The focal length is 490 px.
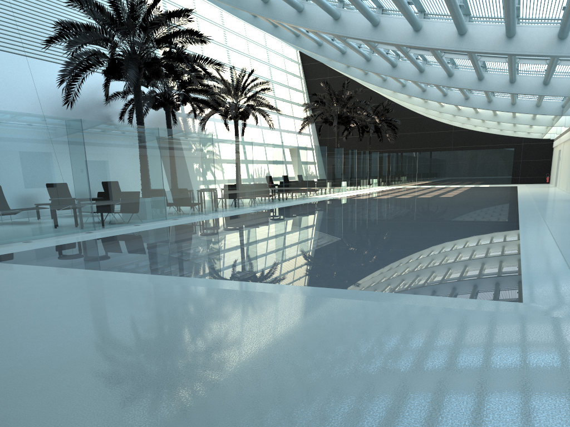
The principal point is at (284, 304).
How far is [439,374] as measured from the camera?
309 centimetres

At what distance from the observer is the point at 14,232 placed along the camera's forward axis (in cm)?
1023

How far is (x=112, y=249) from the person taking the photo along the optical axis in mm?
9251

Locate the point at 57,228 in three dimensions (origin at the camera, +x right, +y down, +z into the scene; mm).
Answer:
(-5242, -1742, 11188)

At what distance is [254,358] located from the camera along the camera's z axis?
3.44 meters

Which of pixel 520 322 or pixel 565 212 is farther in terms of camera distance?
pixel 565 212

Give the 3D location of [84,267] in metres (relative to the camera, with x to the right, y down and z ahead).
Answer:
(-3.07, -0.56, 7.46)

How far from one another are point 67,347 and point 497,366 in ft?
10.3

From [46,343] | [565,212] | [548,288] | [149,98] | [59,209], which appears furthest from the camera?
[149,98]

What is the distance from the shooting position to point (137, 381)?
10.2ft

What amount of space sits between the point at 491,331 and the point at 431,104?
2701 cm

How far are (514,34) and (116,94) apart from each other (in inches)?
631

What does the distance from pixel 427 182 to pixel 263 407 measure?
39.8 metres

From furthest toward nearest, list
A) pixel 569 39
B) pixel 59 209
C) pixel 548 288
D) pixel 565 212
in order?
pixel 565 212 → pixel 59 209 → pixel 569 39 → pixel 548 288

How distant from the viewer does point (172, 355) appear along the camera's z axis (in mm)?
3547

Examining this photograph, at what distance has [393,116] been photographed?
132ft

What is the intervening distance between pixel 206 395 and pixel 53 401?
90 centimetres

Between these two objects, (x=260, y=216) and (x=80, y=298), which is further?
(x=260, y=216)

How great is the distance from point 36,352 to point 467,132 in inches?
1605

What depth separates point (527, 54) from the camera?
9913 millimetres

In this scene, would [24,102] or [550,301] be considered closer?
[550,301]

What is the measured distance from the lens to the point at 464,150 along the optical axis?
38749mm

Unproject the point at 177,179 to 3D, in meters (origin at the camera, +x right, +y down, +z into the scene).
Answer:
(-3.32, -3.84, 15.02)
